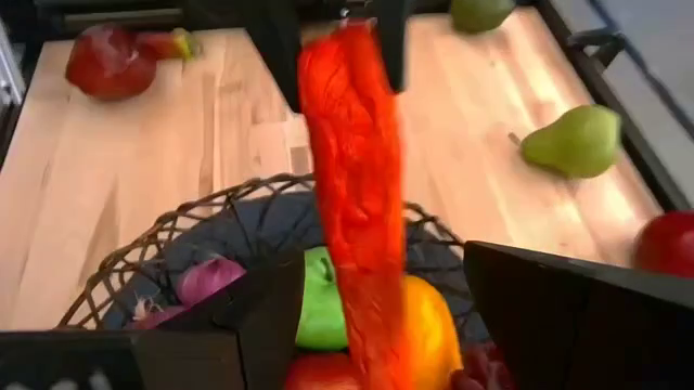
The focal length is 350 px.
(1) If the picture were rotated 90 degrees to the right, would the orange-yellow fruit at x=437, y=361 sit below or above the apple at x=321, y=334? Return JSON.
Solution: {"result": "below"}
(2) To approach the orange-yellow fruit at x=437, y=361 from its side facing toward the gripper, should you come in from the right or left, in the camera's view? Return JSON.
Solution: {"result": "left"}
